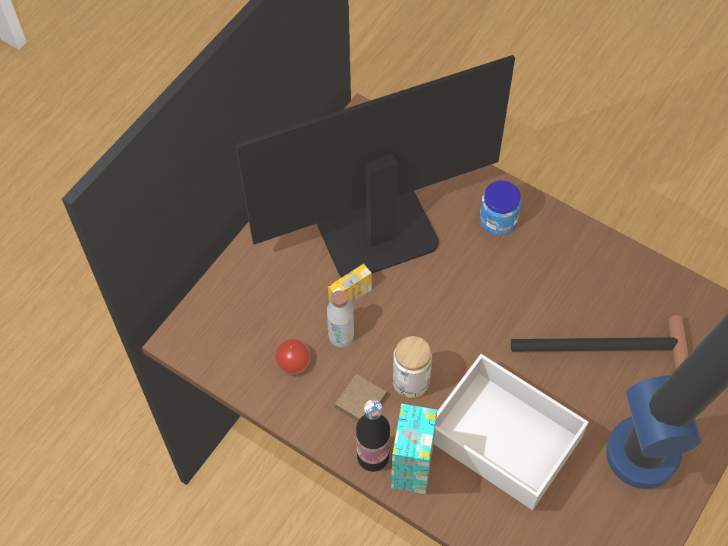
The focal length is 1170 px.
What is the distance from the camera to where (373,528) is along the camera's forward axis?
2974 mm

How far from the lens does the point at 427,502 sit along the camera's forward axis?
2155 millimetres

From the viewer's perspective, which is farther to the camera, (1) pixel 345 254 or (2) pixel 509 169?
(2) pixel 509 169

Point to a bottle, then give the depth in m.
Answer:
(373, 437), 2.054 m

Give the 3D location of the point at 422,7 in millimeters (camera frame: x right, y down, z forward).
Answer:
(189, -866, 3833)

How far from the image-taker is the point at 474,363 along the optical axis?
2.210 metres

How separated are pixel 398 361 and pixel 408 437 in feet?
0.565

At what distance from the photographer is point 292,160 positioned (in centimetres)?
209.8

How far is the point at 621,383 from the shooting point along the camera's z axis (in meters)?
2.270

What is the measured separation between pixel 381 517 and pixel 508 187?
103.1 centimetres

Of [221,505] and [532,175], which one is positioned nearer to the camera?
[221,505]

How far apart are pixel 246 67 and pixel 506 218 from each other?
610 mm

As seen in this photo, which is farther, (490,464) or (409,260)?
(409,260)

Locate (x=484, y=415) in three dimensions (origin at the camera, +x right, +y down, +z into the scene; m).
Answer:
(0.230, 0.272, 2.235)

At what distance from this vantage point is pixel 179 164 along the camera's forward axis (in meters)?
2.123

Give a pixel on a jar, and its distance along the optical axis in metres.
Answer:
(412, 367), 2.139 metres

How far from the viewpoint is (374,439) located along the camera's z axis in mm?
2056

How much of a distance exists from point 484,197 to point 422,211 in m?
0.151

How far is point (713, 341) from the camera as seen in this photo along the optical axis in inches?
70.58
